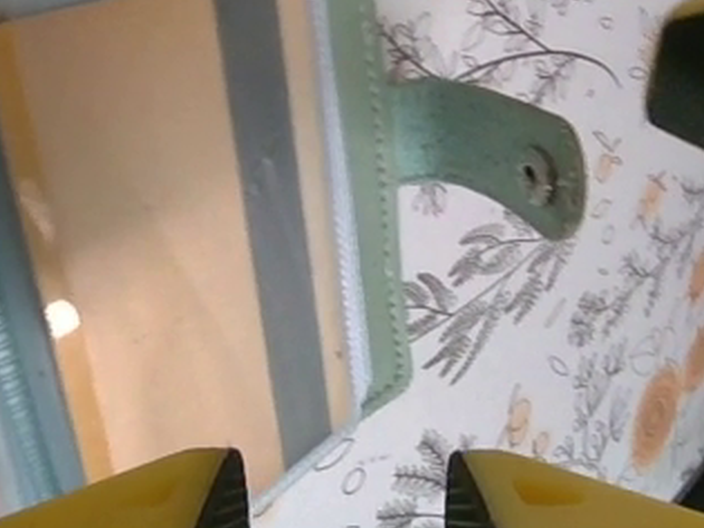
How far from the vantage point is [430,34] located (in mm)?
176

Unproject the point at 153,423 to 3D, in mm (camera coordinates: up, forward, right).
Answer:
(-24, 134, -30)

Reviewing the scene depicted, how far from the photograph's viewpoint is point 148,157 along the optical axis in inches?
4.74

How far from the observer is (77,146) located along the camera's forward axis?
0.112 meters

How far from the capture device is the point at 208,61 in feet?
0.408

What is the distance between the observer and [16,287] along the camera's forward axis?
0.112 m

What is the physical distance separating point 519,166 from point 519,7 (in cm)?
7.0

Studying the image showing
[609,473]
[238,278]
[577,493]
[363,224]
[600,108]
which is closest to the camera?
[577,493]

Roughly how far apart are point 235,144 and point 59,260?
0.108 feet

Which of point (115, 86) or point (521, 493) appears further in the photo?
point (115, 86)

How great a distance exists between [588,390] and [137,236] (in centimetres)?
19.0

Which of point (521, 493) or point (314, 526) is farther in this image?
point (314, 526)

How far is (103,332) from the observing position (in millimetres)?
123

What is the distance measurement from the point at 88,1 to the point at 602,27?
16.2 centimetres

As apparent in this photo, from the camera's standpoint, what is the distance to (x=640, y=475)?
329 millimetres

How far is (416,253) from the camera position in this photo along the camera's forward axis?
0.190 m

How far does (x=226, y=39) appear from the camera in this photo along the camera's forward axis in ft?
0.413

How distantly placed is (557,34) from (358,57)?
0.251 ft

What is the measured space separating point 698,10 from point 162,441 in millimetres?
98

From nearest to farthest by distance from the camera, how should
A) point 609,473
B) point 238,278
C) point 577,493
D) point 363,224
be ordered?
point 577,493 → point 238,278 → point 363,224 → point 609,473

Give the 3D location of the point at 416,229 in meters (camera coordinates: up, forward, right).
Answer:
(0.008, 0.188, 0.014)

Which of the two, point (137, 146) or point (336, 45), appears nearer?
point (137, 146)

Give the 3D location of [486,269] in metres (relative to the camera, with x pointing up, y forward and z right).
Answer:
(-0.001, 0.214, 0.033)
